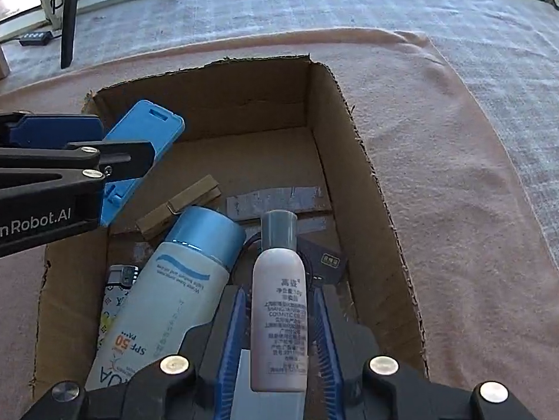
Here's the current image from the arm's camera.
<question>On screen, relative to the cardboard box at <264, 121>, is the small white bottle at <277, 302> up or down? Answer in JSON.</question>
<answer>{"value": "down"}</answer>
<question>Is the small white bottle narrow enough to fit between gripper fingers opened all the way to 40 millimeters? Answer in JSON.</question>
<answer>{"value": true}</answer>
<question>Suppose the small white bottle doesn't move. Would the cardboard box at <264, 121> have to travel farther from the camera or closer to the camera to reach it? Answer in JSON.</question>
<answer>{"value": "closer"}</answer>
